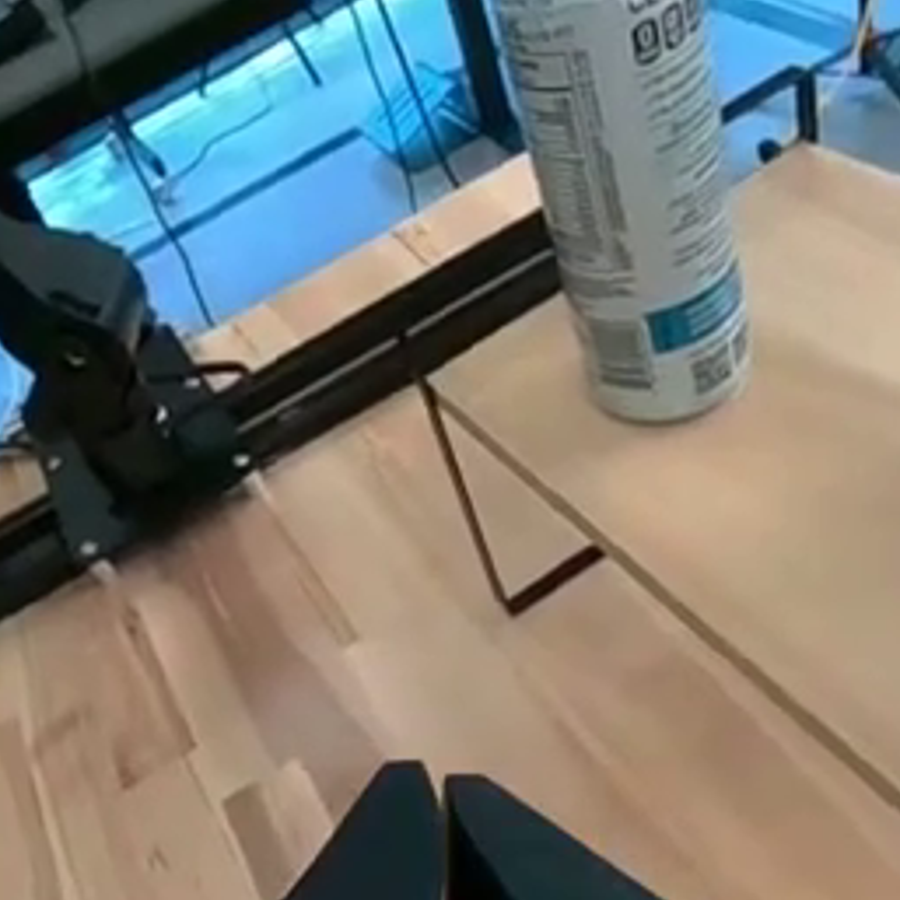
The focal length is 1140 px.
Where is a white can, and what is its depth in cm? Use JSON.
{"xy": [607, 54], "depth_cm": 30.4}
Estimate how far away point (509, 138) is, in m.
2.673
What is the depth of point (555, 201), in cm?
35.0
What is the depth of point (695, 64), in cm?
31.2
